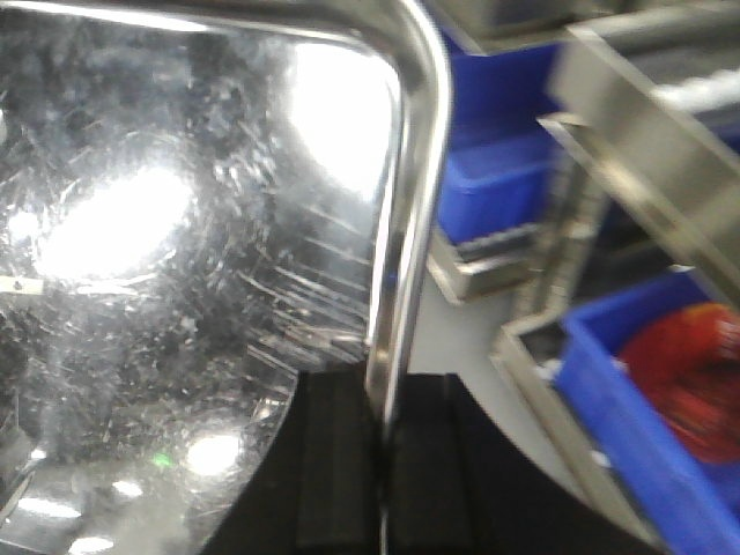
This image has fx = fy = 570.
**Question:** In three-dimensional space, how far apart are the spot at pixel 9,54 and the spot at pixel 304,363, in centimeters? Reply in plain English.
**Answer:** Close to 11.3 centimeters.

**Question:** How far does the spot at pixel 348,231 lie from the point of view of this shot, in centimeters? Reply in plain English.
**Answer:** It's about 14.7 centimeters away.

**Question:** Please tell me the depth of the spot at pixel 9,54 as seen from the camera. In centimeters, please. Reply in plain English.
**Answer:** Around 15.1 centimeters.

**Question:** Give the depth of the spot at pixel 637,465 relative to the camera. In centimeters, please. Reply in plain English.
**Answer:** 78.0 centimeters.

